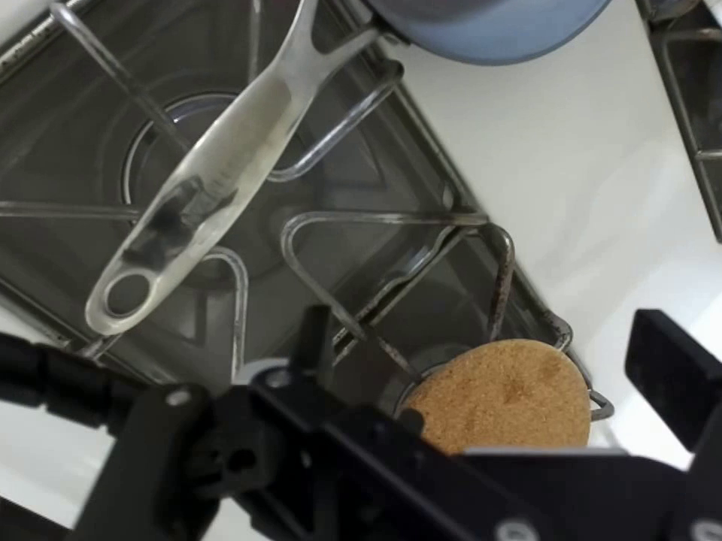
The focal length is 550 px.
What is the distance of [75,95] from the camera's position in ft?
0.825

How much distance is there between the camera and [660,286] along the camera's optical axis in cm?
46.2

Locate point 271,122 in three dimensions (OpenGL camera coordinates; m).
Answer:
(-0.034, 0.057, -0.212)

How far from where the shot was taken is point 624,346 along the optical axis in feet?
1.528

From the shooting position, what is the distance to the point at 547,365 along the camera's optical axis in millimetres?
360

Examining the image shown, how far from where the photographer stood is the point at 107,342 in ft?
0.939

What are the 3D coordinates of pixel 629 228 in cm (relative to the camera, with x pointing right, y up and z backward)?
(20.8, 3.3, -42.2)

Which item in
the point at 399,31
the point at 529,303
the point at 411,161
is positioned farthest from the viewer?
the point at 529,303

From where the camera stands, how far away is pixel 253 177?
0.210 m

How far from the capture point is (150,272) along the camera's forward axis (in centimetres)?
20.0

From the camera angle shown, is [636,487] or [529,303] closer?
[636,487]

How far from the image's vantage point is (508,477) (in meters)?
0.088

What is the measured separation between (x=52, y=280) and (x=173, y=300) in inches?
2.23

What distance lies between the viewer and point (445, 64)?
12.43 inches

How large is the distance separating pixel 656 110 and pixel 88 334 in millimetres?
399

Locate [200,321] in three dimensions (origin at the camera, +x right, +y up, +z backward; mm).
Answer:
(-88, -28, -307)

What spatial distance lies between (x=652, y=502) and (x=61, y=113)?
0.877ft

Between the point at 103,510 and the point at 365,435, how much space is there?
0.131 ft

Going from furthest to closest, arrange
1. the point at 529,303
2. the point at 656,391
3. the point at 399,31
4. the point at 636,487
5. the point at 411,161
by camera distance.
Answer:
the point at 529,303, the point at 411,161, the point at 399,31, the point at 656,391, the point at 636,487

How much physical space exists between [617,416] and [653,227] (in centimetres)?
17.7

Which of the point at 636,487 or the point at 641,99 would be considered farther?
the point at 641,99

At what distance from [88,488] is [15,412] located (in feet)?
0.200

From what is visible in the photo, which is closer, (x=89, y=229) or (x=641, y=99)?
(x=89, y=229)
